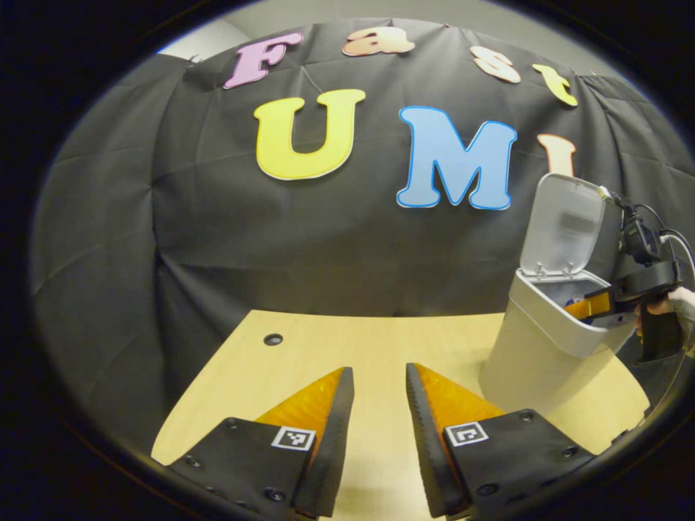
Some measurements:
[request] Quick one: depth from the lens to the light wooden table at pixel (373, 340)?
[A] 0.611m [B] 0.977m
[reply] [A]
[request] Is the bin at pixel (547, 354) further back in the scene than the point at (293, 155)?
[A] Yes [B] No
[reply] [B]
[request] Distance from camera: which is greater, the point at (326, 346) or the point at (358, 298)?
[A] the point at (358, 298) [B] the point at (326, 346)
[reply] [A]
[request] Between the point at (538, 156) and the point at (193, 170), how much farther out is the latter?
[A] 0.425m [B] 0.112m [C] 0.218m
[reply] [B]
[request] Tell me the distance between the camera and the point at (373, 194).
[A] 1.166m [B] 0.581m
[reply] [B]
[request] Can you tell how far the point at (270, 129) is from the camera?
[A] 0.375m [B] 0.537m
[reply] [B]
